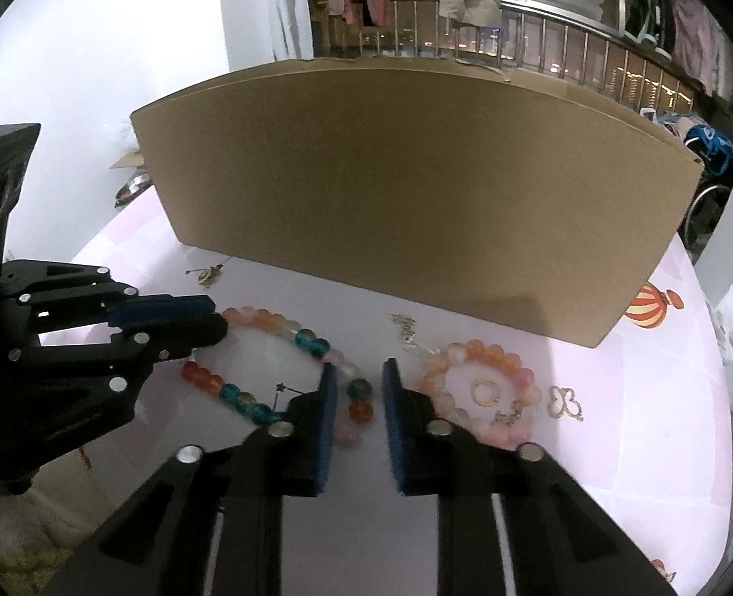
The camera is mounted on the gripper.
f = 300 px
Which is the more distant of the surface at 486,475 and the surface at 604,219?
the surface at 604,219

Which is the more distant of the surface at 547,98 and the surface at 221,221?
the surface at 221,221

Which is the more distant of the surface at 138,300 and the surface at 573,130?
the surface at 138,300

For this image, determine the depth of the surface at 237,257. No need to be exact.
19 cm

